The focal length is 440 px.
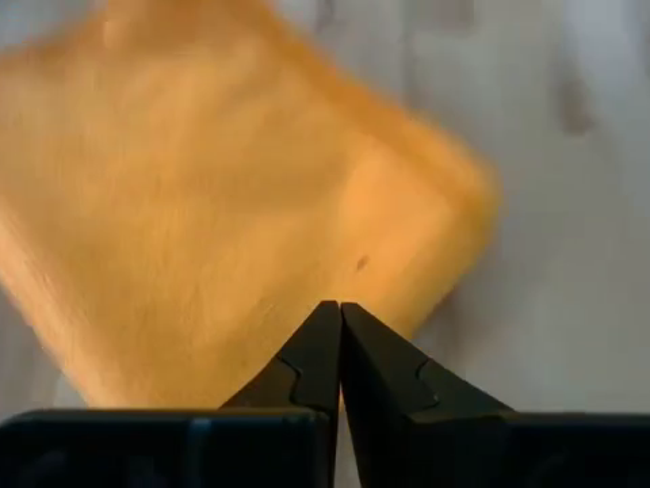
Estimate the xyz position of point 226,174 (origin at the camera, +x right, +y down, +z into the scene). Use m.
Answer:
(-0.041, -0.029, 0.181)

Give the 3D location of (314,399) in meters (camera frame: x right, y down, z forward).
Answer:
(-0.001, 0.021, 0.060)

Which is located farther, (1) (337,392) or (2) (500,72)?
(2) (500,72)

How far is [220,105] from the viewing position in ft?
0.64

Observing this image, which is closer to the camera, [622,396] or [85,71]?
[622,396]

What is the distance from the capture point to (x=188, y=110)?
0.19 m

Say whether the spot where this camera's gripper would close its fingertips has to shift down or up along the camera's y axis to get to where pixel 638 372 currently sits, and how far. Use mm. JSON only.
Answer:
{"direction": "down", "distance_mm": 27}

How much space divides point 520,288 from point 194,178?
0.451ft

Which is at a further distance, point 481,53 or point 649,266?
point 481,53

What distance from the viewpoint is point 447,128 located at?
8.08 inches

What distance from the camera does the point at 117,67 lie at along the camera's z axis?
0.648 feet

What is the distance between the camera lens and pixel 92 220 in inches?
6.56

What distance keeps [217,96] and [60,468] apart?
0.18 metres

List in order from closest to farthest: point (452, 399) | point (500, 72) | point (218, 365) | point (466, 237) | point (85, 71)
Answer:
point (452, 399) < point (218, 365) < point (466, 237) < point (85, 71) < point (500, 72)

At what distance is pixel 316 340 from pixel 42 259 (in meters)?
0.13

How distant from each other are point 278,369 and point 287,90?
0.526ft

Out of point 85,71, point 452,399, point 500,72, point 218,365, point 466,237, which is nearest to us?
point 452,399

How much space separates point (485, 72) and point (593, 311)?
0.12 m

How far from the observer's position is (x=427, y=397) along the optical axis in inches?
2.43

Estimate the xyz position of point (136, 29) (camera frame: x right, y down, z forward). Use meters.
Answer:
(-0.090, -0.102, 0.205)

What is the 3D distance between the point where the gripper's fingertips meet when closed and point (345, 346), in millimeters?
24

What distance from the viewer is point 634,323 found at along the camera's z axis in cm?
17.2

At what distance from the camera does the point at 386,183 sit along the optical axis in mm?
182

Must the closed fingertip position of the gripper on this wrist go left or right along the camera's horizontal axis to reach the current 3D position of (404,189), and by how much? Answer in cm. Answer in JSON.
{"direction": "right", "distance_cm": 2.7}

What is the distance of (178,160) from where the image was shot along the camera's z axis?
0.593 ft

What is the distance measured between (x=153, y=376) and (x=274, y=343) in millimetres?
42

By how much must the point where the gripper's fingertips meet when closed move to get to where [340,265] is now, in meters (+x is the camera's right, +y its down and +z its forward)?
(0.000, -0.012, 0.057)
